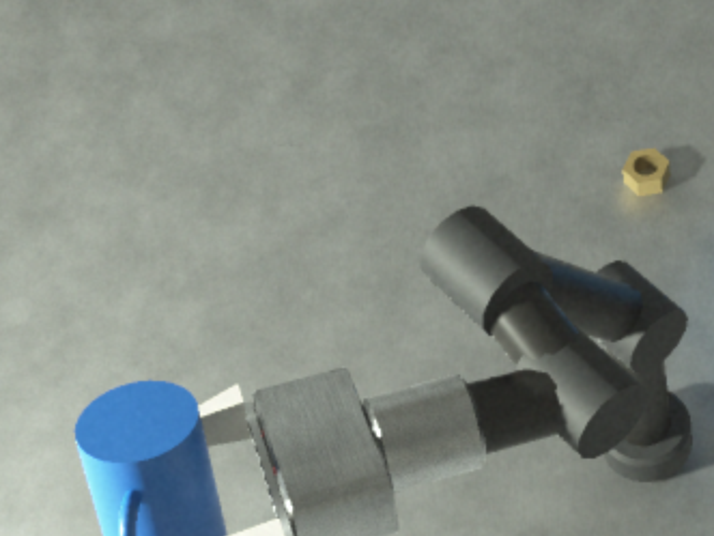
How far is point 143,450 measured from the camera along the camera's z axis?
933mm

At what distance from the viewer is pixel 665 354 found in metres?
1.194

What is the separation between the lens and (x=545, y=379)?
3.236 ft

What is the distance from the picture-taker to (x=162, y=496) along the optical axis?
37.20 inches

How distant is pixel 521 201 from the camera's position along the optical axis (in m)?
1.522

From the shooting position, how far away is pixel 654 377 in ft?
4.034
